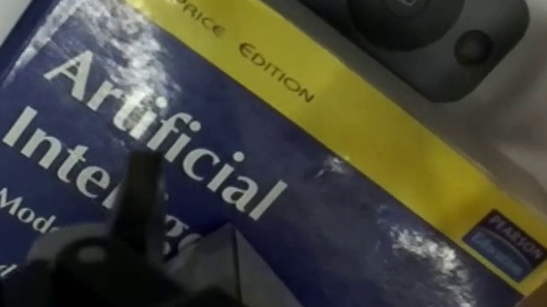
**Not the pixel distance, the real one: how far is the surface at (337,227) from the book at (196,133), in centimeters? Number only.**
5.5

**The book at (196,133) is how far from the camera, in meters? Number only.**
0.232

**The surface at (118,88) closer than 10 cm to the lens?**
no

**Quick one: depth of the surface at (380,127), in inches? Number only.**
9.2

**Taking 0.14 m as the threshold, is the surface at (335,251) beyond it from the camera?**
yes

